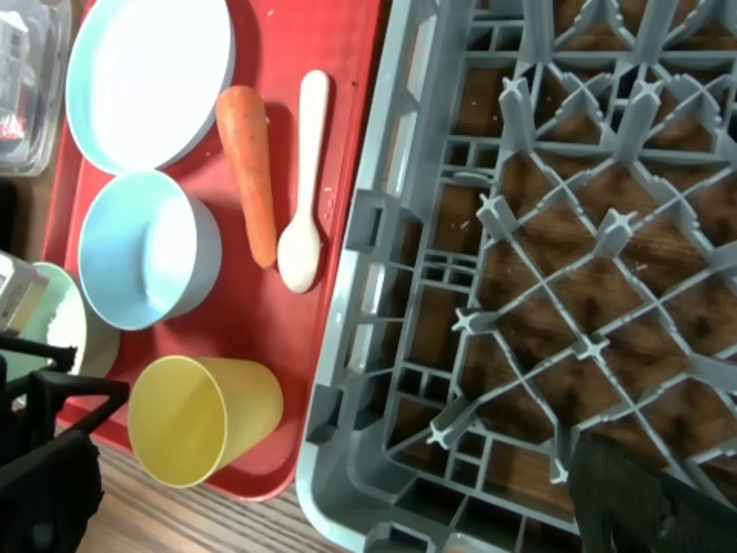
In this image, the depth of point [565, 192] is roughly 27.5 cm.
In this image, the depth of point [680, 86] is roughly 26.0 cm.
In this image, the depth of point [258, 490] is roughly 34.1 cm.
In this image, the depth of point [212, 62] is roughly 39.1 cm.
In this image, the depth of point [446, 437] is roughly 22.4 cm.
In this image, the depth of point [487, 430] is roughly 29.0 cm.
